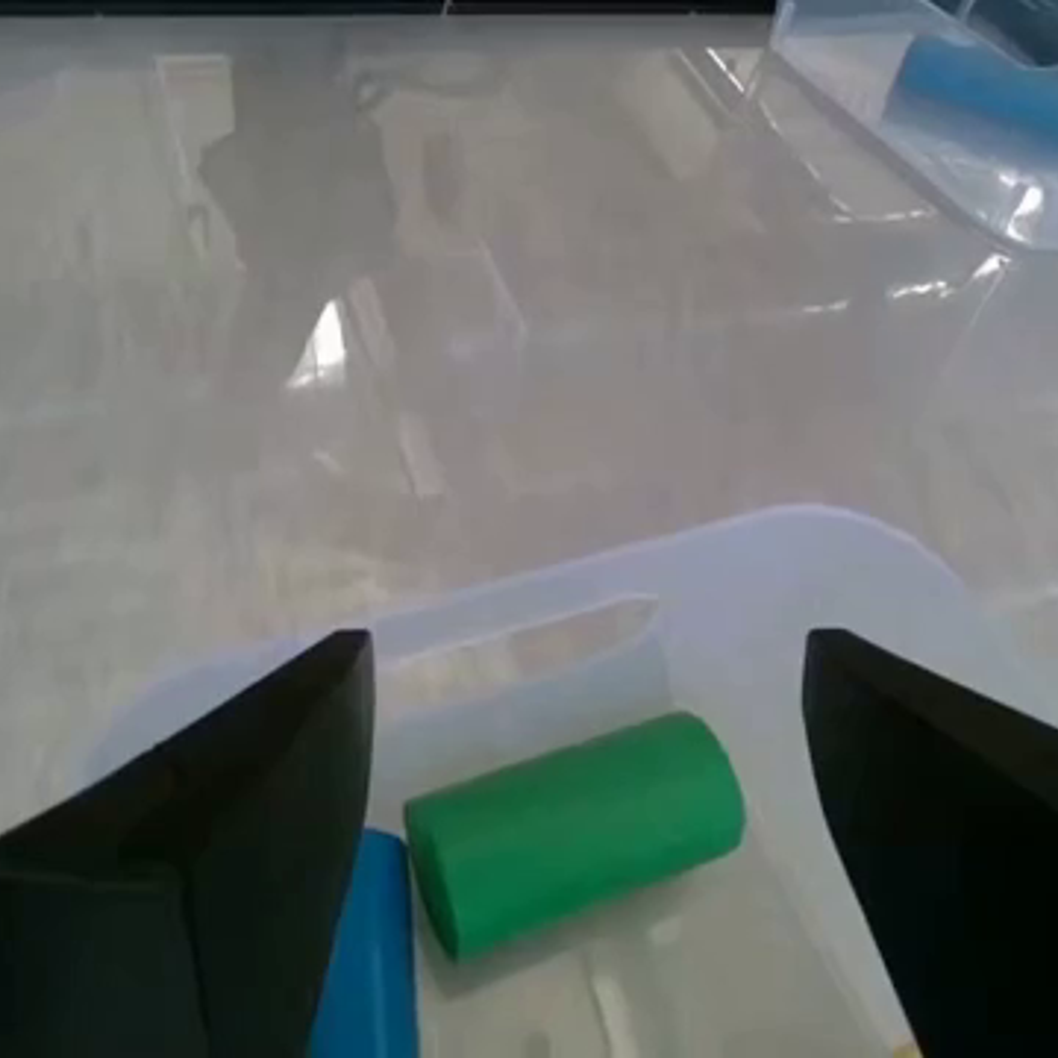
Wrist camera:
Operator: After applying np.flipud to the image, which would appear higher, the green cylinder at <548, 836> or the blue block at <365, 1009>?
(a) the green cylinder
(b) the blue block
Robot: b
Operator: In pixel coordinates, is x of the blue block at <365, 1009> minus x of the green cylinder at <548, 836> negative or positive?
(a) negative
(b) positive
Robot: a
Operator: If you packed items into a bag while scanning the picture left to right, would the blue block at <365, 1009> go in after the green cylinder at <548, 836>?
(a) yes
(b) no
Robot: b
